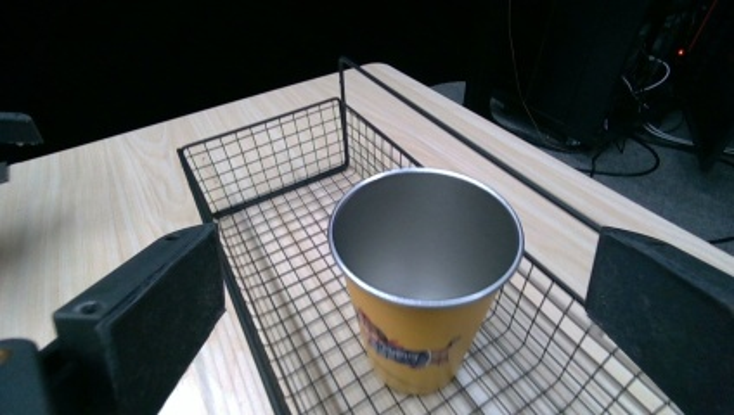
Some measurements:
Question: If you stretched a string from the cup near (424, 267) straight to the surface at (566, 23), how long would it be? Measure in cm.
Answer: 148.6 centimeters

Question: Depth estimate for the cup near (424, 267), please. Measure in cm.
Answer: 23.0 centimeters

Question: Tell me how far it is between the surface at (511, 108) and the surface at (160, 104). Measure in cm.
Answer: 138.3 centimeters

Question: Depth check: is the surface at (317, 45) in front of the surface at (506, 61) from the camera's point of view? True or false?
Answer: True

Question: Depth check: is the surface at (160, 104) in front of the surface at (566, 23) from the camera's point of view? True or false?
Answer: True

